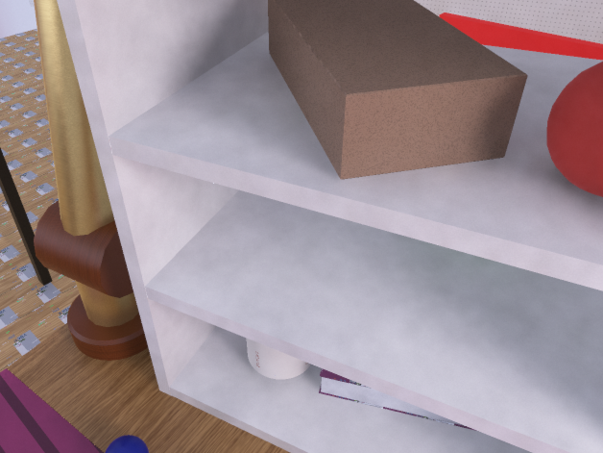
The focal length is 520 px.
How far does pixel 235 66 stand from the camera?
479 millimetres

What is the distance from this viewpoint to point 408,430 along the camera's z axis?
1.753ft

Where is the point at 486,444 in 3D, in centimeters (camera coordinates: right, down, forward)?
(17.9, 21.2, 52.5)

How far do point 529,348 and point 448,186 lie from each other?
0.585 feet

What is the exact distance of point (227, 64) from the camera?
0.483m

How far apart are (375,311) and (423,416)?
0.165 meters

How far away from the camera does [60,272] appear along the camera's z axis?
0.559 meters

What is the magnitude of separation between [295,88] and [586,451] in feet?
1.068

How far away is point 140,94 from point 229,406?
332 mm

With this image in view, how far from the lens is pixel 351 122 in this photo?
308 millimetres

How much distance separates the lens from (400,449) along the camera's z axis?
518mm

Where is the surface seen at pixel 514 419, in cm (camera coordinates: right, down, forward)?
(14.7, 13.4, 37.5)

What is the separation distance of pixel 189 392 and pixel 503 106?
421 millimetres

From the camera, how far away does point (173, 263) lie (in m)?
0.496

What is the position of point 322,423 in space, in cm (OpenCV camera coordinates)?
(2.0, 20.0, 53.7)

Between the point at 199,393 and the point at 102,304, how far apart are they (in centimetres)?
15.0

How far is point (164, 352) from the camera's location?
0.536 meters

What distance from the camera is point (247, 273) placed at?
48.6 cm
